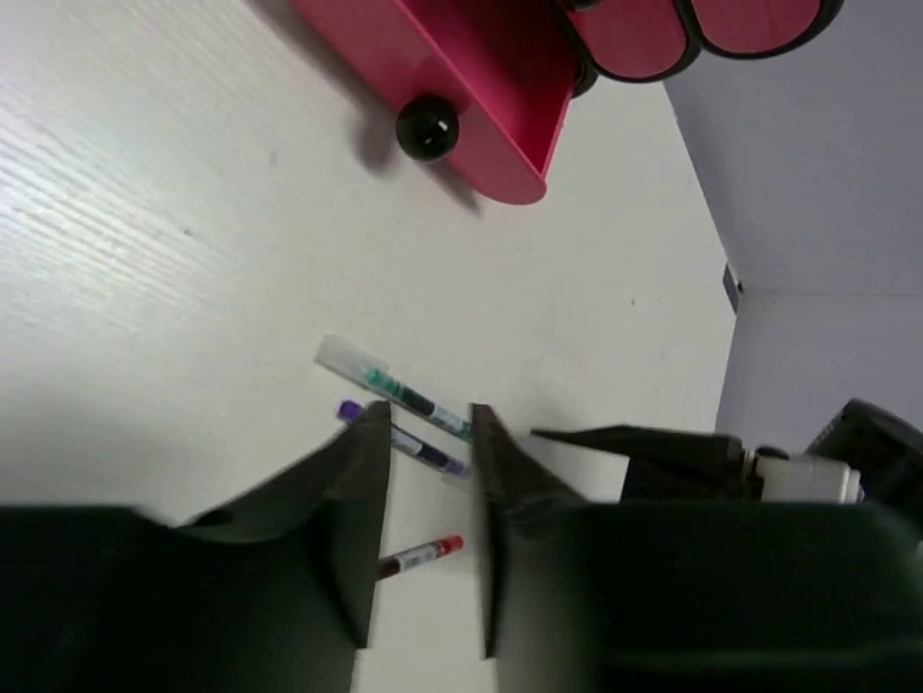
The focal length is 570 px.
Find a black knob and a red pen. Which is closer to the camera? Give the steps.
Black knob: at (427, 121), depth: about 26.4 cm
Red pen: at (430, 552), depth: about 34.1 cm
Depths: 26.4 < 34.1
Closer: black knob
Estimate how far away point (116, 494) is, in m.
0.208
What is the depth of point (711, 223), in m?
0.747
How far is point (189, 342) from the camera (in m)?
0.225
